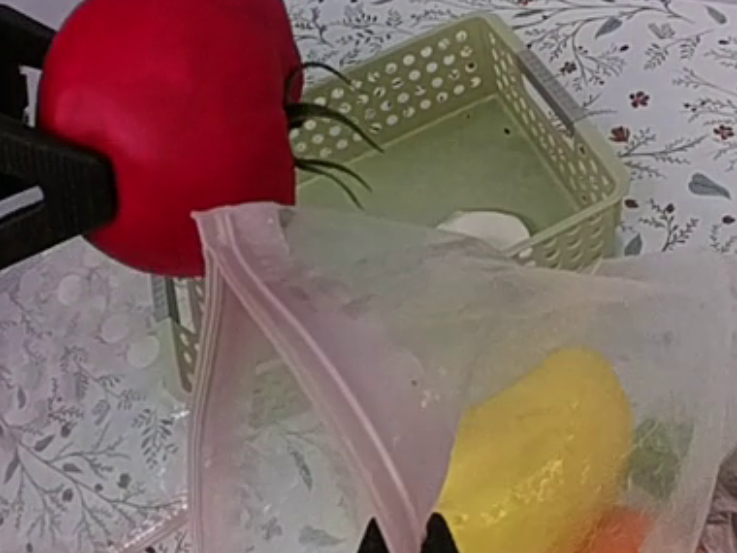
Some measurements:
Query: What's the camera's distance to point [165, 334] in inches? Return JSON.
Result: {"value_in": 15.9}
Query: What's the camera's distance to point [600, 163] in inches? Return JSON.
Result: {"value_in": 14.2}
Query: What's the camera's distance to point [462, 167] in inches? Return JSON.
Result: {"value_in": 19.5}
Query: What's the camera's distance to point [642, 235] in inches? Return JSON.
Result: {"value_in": 16.4}
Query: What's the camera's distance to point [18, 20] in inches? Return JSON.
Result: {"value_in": 7.3}
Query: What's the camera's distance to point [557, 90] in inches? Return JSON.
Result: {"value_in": 15.6}
